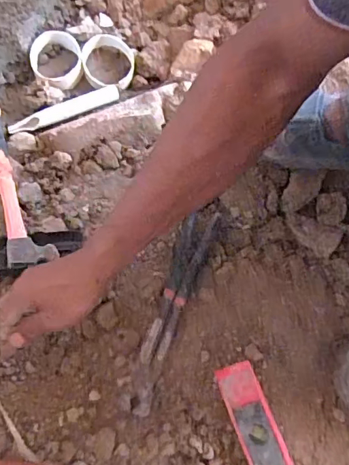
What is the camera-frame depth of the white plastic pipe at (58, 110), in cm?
75.7
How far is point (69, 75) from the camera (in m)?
0.79
